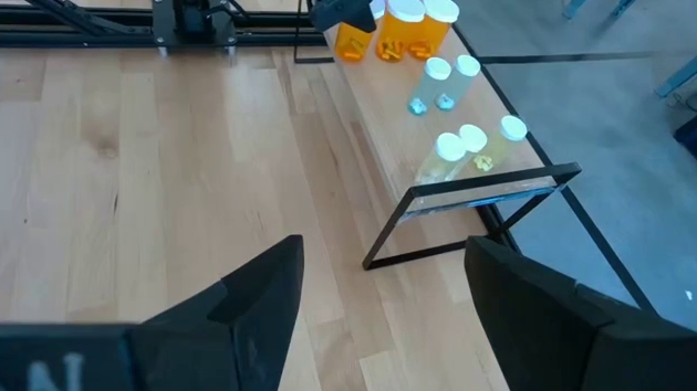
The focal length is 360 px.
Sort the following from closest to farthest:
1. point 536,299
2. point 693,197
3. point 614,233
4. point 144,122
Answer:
point 536,299 < point 144,122 < point 614,233 < point 693,197

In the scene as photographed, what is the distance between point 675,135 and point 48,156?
3.189 metres

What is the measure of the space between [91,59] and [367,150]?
0.448 metres

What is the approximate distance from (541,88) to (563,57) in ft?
1.669

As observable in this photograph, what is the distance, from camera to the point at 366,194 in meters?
0.521

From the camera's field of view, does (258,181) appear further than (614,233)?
No

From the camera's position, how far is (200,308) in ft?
0.206

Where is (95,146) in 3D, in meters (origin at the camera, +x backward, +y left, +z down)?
(-0.467, 0.335, -0.065)

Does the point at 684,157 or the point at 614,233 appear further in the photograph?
the point at 684,157

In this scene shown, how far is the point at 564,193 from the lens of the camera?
184.2cm

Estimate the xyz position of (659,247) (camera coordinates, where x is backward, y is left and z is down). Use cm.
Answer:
(-179.1, -158.1, 26.7)

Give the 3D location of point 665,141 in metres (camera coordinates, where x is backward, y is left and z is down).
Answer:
(-2.274, -2.043, -0.346)

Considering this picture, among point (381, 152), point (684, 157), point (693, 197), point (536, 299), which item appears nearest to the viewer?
point (536, 299)

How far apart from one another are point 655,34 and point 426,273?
3.933m

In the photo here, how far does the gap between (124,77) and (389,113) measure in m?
0.417

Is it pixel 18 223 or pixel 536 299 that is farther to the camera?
pixel 18 223

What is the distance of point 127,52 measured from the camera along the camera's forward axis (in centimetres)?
56.4

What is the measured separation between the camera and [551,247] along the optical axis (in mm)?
1635

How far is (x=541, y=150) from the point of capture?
198.2 cm

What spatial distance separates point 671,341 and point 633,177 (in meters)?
2.545

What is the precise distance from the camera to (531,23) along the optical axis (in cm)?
273.1

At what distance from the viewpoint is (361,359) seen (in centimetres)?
40.3

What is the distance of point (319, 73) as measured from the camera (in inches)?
25.03
